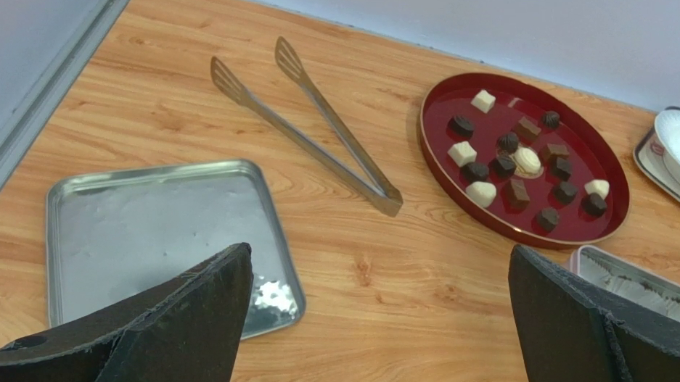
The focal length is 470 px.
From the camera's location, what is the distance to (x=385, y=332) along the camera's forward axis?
42.1 centimetres

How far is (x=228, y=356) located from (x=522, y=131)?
0.607 meters

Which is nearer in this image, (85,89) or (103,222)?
(103,222)

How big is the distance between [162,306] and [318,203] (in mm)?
404

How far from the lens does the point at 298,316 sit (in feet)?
1.344

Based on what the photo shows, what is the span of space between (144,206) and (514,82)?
1.779ft

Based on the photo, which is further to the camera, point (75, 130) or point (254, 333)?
point (75, 130)

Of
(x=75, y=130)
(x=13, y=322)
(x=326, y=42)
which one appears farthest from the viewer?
(x=326, y=42)

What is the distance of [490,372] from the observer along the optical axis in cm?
41.8

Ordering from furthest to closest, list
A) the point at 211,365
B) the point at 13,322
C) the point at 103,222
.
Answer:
the point at 103,222 > the point at 13,322 > the point at 211,365

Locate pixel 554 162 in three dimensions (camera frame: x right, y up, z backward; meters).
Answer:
(0.294, 0.040, -0.619)

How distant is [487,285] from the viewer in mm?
478

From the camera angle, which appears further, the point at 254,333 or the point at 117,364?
the point at 254,333

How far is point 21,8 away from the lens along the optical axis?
1.698ft

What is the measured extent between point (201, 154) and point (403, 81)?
0.311m

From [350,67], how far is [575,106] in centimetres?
38.4

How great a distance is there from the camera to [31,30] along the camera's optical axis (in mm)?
542

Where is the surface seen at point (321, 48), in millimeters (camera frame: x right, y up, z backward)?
(-24, 202, -675)

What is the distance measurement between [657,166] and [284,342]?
24.39 inches

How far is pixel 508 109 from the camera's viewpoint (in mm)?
685

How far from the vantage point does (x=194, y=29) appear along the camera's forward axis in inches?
24.96

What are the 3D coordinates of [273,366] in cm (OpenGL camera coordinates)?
(-5.2, -14.2, -38.2)

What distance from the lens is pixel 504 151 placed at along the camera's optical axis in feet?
2.023
